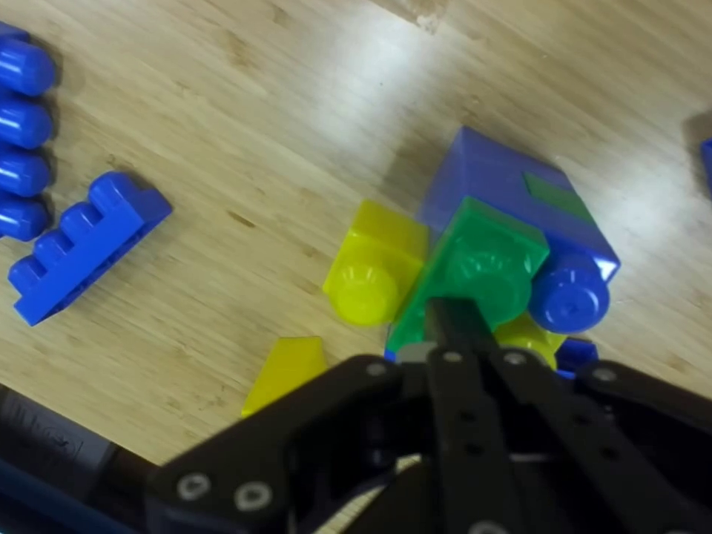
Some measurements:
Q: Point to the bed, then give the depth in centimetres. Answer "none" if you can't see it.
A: none
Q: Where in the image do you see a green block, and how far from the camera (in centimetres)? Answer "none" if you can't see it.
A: 498,229, 16 cm
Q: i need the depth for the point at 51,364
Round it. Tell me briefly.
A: Roughly 42 cm.
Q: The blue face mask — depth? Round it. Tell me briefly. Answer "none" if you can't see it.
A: none
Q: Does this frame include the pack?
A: No.
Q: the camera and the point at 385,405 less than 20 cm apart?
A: Yes.
